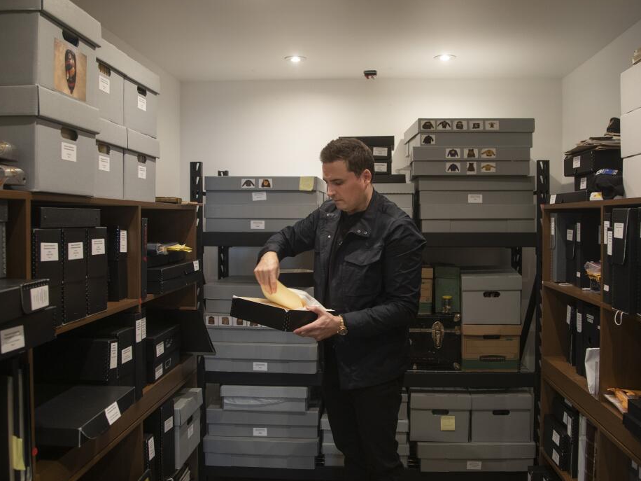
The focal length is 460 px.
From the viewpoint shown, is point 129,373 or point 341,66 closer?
point 129,373

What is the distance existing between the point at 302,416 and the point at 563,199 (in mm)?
1755

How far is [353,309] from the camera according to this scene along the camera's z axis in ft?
5.89

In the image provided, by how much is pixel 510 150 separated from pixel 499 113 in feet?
2.55

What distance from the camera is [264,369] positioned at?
8.39ft

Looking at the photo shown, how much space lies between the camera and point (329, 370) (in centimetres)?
188

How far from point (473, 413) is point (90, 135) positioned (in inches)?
90.1

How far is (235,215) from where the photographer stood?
2.61 meters

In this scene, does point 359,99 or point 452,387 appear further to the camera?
point 359,99

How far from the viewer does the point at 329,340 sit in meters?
1.86

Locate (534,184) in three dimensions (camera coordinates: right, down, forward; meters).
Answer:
(1.19, -0.31, 2.53)

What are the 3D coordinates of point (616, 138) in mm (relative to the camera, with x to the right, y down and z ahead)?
(1327, -458, 2019)

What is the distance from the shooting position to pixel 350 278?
1791 mm

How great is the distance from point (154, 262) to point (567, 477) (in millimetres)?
1982

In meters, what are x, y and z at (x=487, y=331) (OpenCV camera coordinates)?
(0.92, 0.50, 2.53)

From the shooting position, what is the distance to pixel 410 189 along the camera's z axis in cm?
258

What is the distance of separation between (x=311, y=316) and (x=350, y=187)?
0.52 meters

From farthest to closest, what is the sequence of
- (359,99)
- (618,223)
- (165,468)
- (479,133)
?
(359,99), (479,133), (165,468), (618,223)

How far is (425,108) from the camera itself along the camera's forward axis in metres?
3.14

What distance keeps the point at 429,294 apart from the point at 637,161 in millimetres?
1217

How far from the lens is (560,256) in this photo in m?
2.16

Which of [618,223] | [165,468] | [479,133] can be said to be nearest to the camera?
[618,223]

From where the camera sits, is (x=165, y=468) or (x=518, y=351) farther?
(x=518, y=351)
